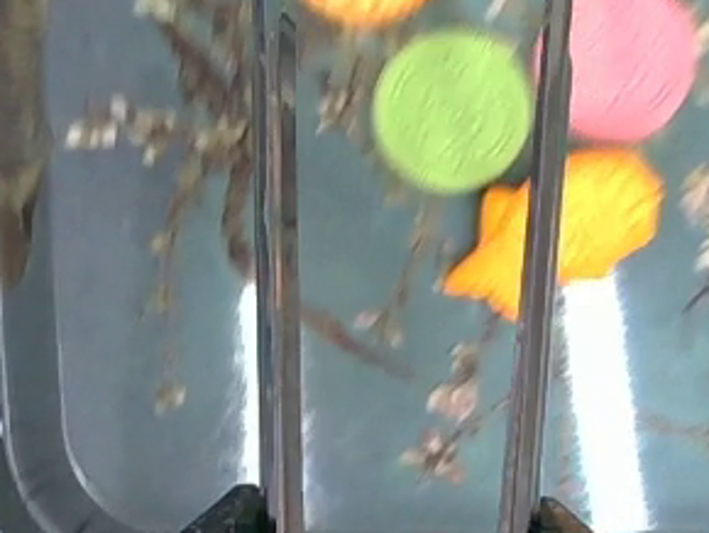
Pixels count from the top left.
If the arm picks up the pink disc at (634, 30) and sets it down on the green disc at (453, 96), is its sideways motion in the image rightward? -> no
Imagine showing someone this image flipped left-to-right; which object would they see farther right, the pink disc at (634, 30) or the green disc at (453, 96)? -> the green disc
